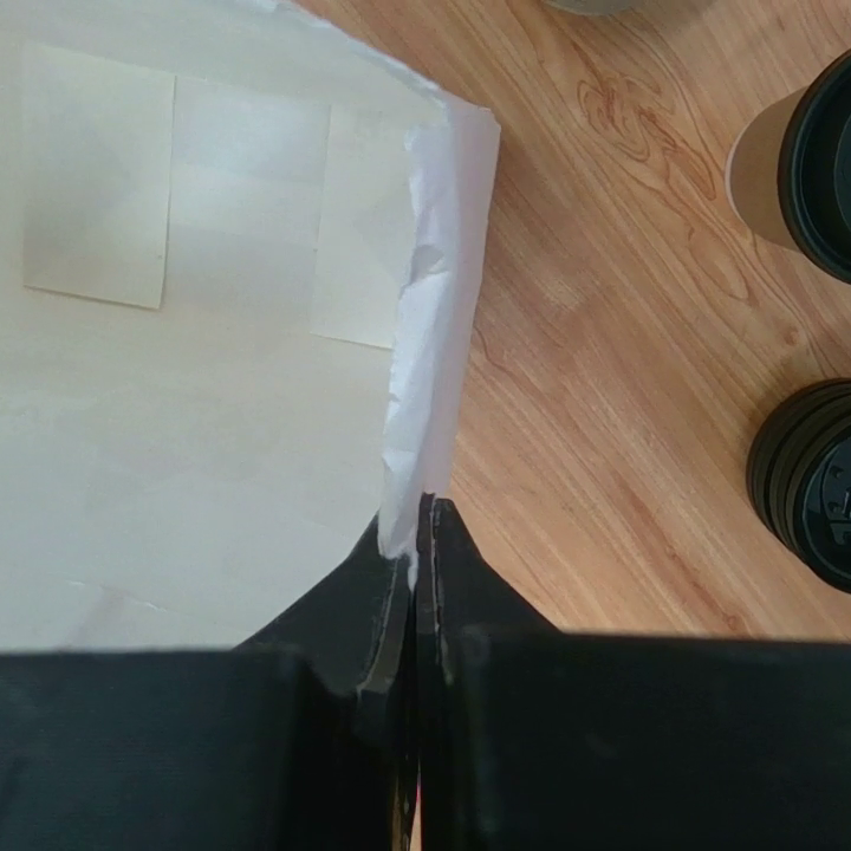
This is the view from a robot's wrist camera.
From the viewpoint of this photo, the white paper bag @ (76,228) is 0.35 m away.
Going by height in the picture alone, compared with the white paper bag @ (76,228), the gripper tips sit lower.
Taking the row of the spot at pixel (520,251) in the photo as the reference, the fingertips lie below it.
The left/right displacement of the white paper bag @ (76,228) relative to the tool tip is 0.16 m to the left.
